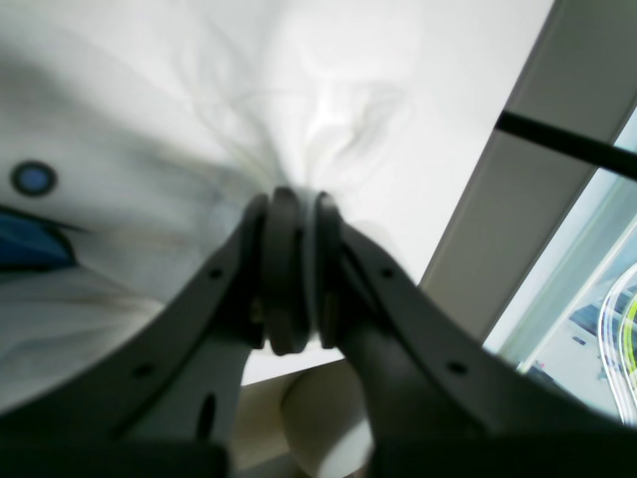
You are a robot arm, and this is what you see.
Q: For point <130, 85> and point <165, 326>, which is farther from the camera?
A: point <130, 85>
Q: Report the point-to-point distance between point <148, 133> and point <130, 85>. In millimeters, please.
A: 14
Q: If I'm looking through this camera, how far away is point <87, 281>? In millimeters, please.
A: 121
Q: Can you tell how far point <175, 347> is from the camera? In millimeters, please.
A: 63
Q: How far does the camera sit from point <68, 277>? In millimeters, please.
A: 119
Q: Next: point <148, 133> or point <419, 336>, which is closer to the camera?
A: point <419, 336>
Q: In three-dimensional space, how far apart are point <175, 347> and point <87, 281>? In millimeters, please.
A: 80
